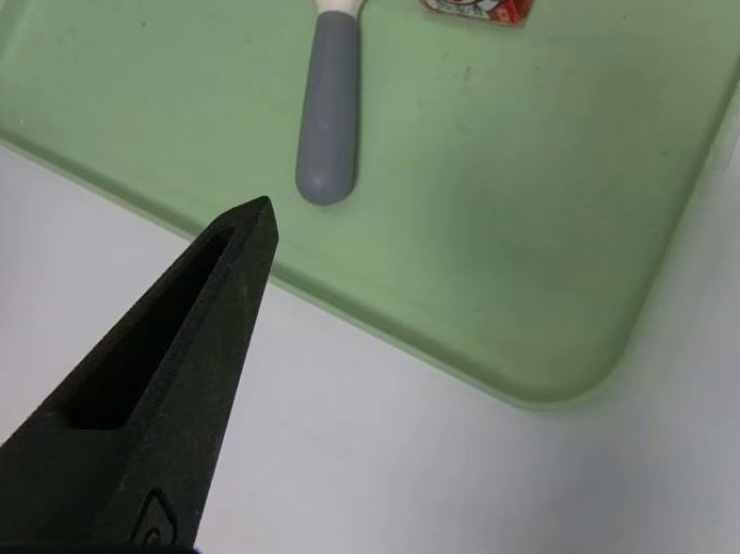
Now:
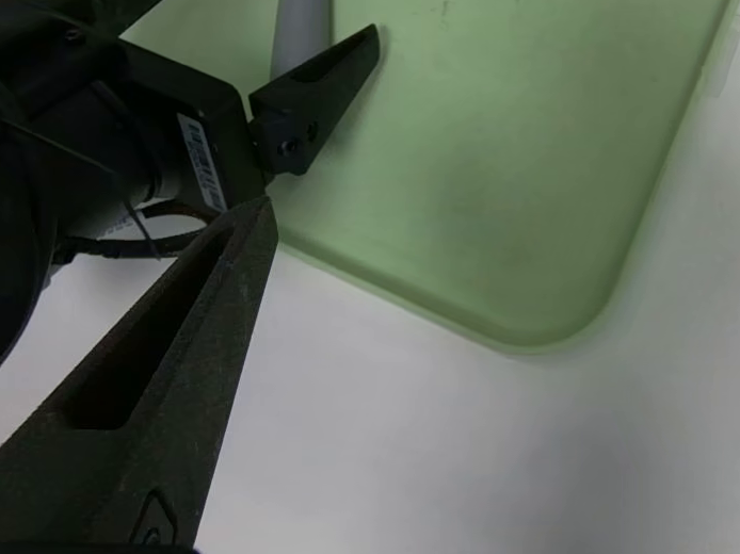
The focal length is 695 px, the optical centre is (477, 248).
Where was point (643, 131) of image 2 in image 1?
[654, 198]
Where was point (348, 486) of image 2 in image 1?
[361, 531]
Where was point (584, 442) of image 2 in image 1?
[593, 495]
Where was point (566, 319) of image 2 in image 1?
[578, 375]
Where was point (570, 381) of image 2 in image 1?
[581, 436]
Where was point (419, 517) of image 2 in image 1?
out of view
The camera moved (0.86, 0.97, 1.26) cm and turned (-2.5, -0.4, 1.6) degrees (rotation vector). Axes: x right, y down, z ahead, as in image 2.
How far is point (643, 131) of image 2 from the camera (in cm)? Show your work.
Match in image 1: (654, 198)
Lens distortion: small
With the camera's turn undone = (654, 198) rotated by (2.5, 0.4, -1.6) degrees = (658, 162)
Disparity in y = 162 - 131 = 31 px
Pixels from centre = 162 - 248 = -86 px
Depth = (focal length * move down - pixels from centre * move ahead) / disparity = (695 * 0.97 - (-86) * 1.26) / 31 = (674.15 - (-108.36)) / 31 = 782.51 / 31 = 25.2 cm
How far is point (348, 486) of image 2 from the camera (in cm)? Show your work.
Match in image 1: (361, 531)
Lens distortion: small
With the camera's turn undone = (361, 531) rotated by (2.5, 0.4, -1.6) degrees = (375, 499)
Disparity in x = 375 - 348 = 27 px
Pixels from centre = 375 - 477 = -102 px
Depth = (focal length * move right - pixels from centre * move ahead) / disparity = (695 * 0.86 - (-102) * 1.26) / 27 = (597.7 - (-128.52)) / 27 = 726.22 / 27 = 26.9 cm
